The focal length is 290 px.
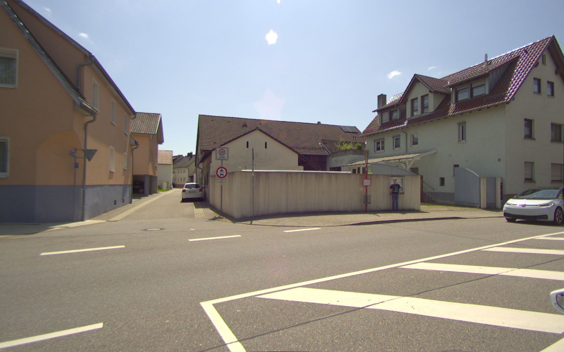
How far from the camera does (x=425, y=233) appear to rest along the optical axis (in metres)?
8.44

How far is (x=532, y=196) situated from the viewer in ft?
40.3

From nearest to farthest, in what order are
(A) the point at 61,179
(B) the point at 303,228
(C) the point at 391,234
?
(C) the point at 391,234, (B) the point at 303,228, (A) the point at 61,179

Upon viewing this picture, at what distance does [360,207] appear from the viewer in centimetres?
1527

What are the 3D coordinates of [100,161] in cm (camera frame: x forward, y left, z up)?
(1565, 992, 85)

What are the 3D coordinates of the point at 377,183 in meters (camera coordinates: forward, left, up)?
(15.69, -5.06, -0.29)

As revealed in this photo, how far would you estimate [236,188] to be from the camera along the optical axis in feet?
42.3

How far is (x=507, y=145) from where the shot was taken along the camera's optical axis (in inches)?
776

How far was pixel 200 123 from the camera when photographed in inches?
1381

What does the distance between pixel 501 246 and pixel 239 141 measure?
1768 centimetres

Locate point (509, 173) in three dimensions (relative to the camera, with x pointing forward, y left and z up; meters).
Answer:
(19.78, -15.39, 0.31)

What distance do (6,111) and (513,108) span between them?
28.0 meters

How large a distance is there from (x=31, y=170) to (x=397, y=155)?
77.3 ft

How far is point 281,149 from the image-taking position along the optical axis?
22833 mm

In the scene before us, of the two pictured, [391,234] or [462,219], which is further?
[462,219]

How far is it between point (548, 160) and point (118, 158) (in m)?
31.1

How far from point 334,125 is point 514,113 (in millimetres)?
24714

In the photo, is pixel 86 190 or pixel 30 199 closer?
pixel 30 199

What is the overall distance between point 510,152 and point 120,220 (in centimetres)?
2381

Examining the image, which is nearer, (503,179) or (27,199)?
(27,199)

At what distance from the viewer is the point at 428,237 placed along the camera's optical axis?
781cm

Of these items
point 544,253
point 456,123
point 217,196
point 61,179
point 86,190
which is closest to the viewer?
point 544,253

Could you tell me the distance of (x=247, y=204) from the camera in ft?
42.8
